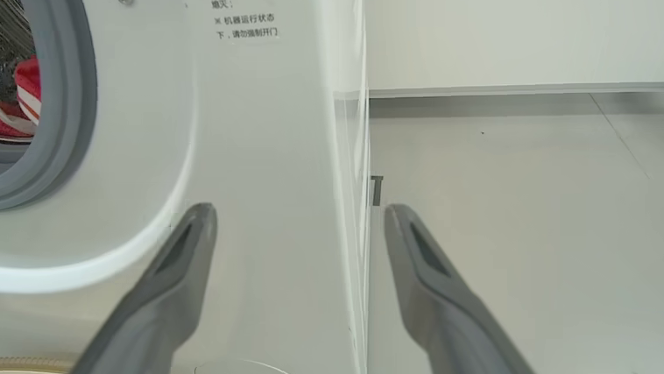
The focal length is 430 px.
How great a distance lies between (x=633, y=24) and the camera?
0.78m

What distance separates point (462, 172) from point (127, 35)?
682 millimetres

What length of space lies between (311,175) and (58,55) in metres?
0.15

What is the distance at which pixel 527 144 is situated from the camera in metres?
0.86

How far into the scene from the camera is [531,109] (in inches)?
37.78

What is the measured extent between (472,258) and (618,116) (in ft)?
1.69

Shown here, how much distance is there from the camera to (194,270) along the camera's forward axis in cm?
8.9

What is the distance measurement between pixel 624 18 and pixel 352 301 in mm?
745

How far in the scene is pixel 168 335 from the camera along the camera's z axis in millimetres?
78

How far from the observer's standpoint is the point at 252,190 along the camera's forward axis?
0.26 meters

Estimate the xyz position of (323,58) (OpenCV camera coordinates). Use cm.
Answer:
(-0.5, -6.1, 20.7)

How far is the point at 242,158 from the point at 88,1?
111 millimetres

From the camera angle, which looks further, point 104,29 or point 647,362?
point 647,362

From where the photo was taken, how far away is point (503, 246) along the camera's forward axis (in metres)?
0.66

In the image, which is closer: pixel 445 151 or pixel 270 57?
pixel 270 57

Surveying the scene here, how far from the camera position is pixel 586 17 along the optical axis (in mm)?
778

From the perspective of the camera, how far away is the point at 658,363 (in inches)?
19.96

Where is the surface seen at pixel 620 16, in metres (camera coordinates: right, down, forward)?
(0.474, -0.283, 0.771)

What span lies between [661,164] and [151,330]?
93.1 centimetres

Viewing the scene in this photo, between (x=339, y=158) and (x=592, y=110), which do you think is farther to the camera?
(x=592, y=110)

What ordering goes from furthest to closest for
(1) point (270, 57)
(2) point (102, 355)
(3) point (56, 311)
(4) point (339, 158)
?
(3) point (56, 311) → (4) point (339, 158) → (1) point (270, 57) → (2) point (102, 355)

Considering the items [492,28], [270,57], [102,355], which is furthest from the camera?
[492,28]

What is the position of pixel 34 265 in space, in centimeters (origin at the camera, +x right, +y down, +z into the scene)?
(-25.5, 6.6, 33.8)
